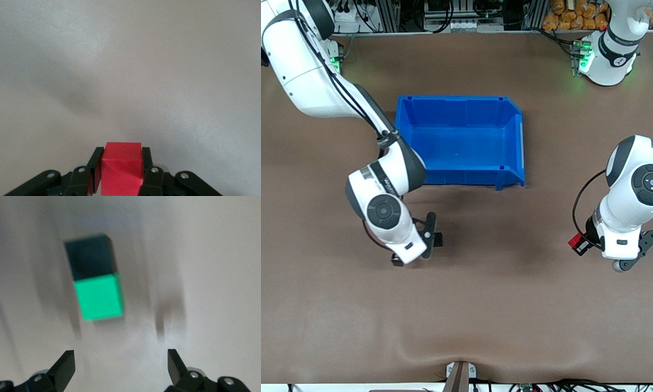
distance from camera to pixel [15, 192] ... 93 mm
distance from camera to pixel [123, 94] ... 283 mm
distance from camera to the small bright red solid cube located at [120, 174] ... 137 mm
